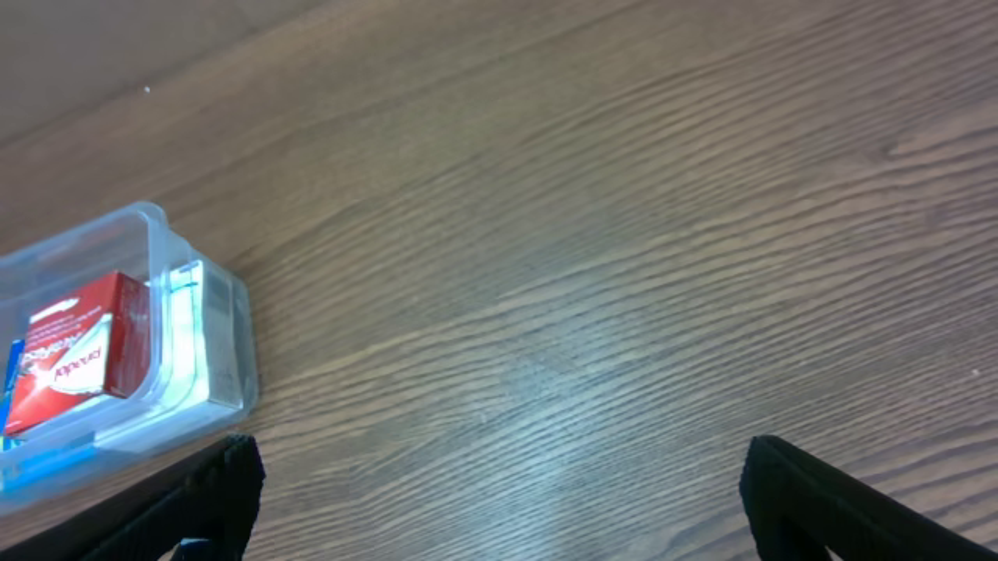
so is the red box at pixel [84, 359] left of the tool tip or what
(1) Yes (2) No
(1)
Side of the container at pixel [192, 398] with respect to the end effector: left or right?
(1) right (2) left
(2)
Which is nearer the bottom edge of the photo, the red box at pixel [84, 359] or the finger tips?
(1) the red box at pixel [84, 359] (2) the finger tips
(2)
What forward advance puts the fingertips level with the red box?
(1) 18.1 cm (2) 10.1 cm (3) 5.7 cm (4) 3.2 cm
(1)
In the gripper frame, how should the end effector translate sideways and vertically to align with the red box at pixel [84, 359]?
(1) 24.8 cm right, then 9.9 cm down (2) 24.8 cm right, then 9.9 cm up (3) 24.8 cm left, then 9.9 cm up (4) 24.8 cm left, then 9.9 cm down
(4)
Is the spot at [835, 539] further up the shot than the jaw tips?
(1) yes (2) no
(2)
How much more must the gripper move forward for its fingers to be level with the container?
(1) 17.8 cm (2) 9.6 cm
(1)
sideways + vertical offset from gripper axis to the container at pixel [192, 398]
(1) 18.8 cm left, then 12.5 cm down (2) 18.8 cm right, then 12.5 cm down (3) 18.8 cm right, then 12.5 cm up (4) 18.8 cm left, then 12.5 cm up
(1)
